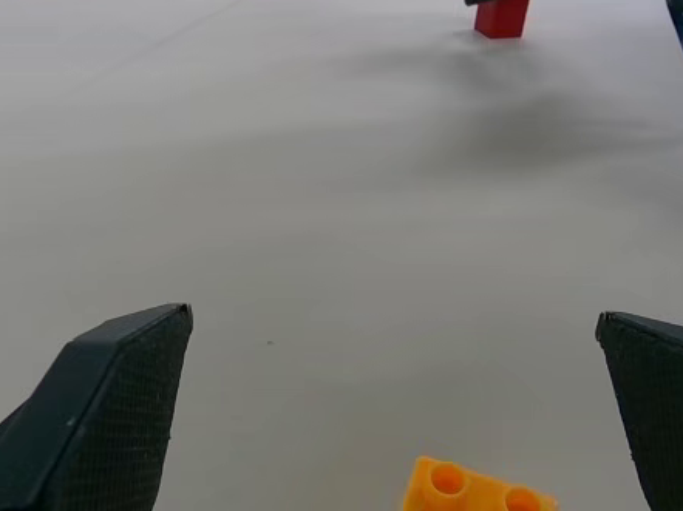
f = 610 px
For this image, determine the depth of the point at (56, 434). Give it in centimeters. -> Estimated at 6.1 cm.
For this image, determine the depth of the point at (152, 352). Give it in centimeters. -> Estimated at 8.4 cm.
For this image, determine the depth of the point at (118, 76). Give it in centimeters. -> Estimated at 42.4 cm.
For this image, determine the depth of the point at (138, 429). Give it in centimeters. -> Estimated at 7.6 cm.
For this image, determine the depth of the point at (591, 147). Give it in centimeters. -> Estimated at 35.6 cm.
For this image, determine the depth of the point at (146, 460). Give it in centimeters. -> Estimated at 7.8 cm.
